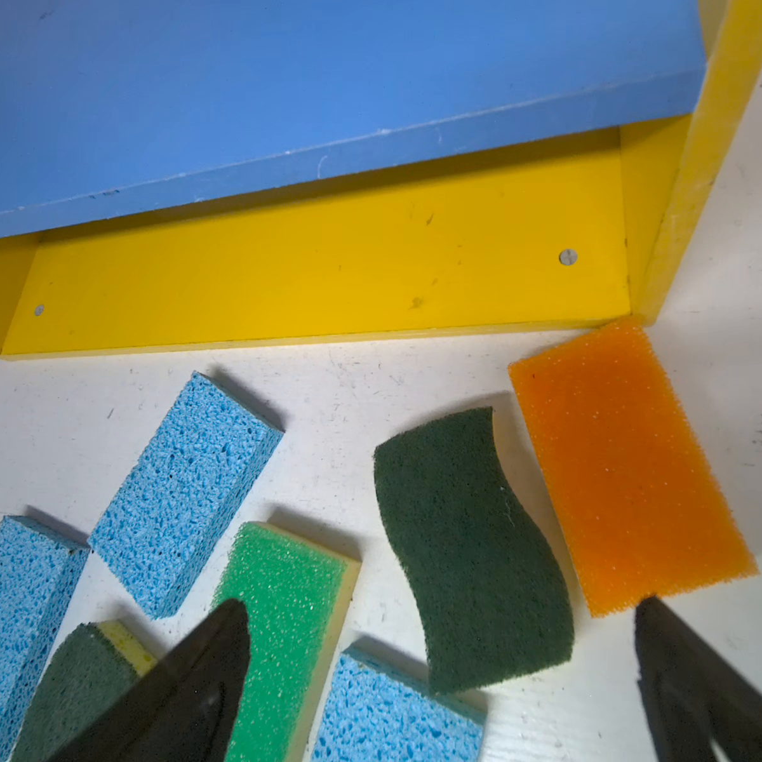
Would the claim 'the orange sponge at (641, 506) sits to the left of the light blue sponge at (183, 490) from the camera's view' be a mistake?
yes
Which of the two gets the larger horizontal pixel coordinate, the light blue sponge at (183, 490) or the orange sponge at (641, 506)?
the orange sponge
